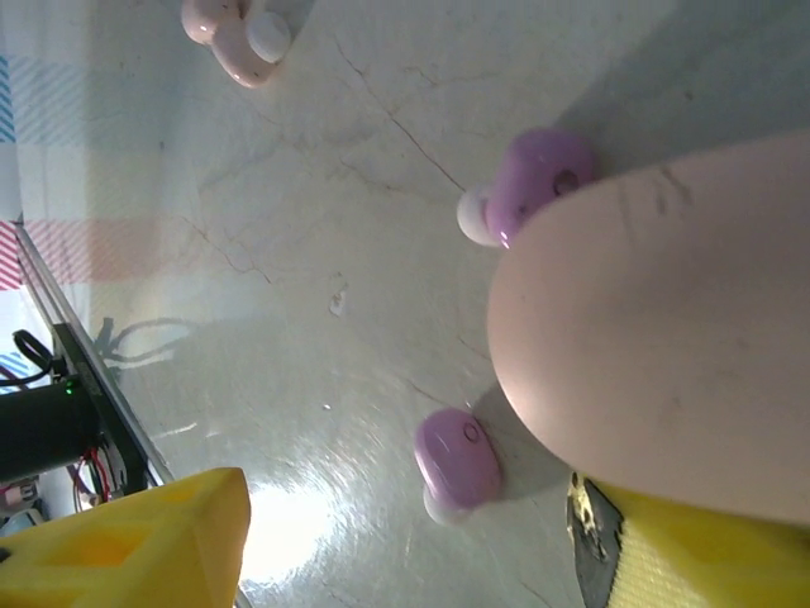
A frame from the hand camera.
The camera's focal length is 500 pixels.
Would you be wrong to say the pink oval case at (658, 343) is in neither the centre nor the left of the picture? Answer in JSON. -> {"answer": "no"}
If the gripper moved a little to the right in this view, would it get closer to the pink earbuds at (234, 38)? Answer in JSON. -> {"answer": "no"}
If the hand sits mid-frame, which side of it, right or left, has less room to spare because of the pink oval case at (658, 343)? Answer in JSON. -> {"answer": "right"}
